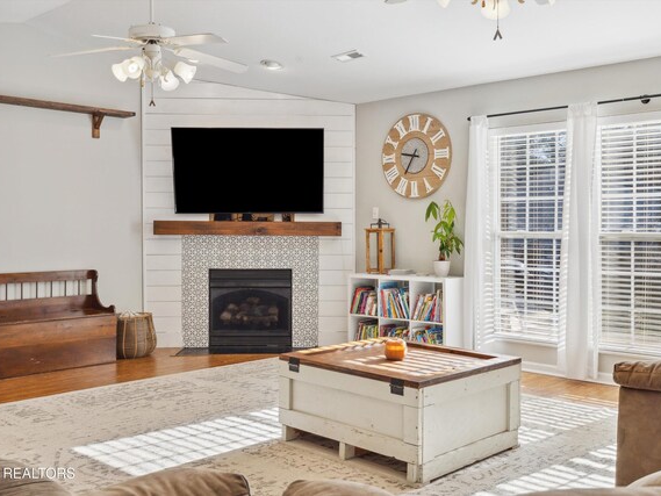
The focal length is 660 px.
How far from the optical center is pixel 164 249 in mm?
7046

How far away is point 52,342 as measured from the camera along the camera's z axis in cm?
586

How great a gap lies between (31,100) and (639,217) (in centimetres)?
531

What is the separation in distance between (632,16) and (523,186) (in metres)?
2.01

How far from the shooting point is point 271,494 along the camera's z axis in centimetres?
306

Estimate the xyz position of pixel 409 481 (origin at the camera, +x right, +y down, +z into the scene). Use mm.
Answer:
(383, 1133, 3217)

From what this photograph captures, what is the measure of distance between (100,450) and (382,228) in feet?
13.1

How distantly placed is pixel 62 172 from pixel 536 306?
457cm

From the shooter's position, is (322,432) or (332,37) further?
(332,37)

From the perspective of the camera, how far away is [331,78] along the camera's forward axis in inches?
250

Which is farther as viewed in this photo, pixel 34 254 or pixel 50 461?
pixel 34 254

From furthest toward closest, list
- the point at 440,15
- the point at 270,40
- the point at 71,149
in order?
1. the point at 71,149
2. the point at 270,40
3. the point at 440,15

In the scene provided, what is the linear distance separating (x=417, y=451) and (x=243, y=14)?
3.30 metres

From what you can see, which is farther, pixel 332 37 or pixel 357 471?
pixel 332 37

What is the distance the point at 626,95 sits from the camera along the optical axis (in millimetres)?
5398

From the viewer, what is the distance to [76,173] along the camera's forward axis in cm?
641

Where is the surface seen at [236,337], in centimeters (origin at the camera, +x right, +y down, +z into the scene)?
(-102, 97, 719)

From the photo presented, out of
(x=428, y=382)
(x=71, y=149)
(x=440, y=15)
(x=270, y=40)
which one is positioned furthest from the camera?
(x=71, y=149)

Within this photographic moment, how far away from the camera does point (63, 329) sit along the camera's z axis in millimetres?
5919

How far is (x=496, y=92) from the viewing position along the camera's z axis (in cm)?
624

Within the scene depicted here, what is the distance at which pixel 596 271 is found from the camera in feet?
17.9

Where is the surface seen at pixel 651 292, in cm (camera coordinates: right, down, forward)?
(256, 35, 527)

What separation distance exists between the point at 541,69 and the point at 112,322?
14.7ft
